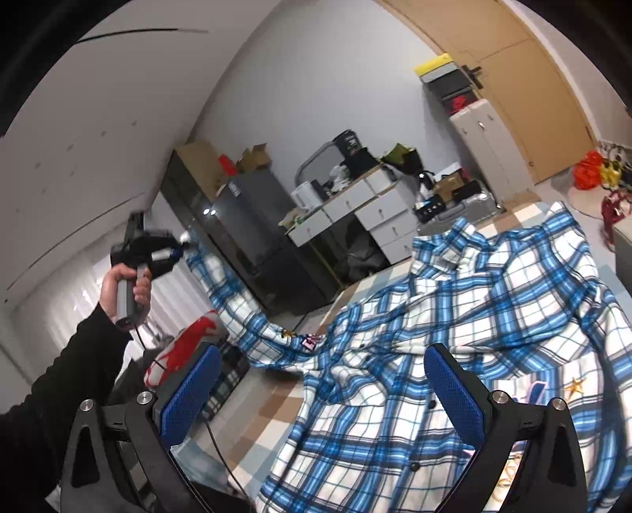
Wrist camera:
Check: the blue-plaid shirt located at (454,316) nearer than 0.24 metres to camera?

no

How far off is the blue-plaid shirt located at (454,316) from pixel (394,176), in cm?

Close to 143.6 centimetres.

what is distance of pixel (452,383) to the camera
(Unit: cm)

The camera is 7.8 centimetres from pixel (452,383).

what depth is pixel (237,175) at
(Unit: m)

Pixel (237,175) sits about 1.895 metres away.

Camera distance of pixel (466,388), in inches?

Roughly 2.7 inches.

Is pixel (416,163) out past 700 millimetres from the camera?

yes

